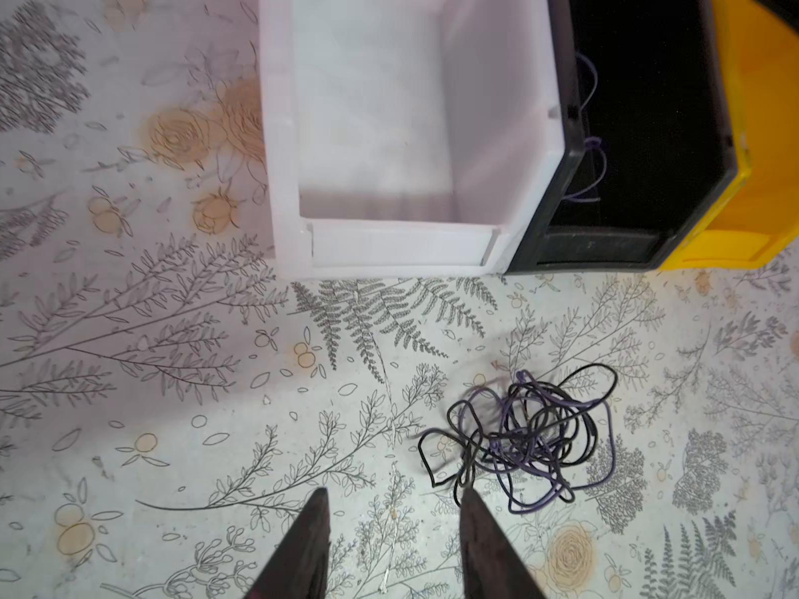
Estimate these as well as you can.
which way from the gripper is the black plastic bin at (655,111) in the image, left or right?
right
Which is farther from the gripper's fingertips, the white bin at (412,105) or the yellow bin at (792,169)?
the yellow bin
